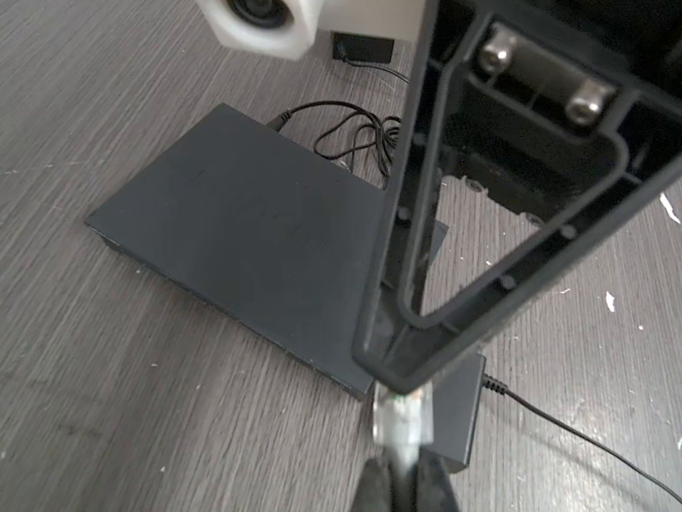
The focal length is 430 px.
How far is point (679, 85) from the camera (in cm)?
8.7
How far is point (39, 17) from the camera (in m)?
0.32
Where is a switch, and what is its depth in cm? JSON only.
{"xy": [247, 229], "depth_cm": 22.9}
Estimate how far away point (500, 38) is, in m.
0.09
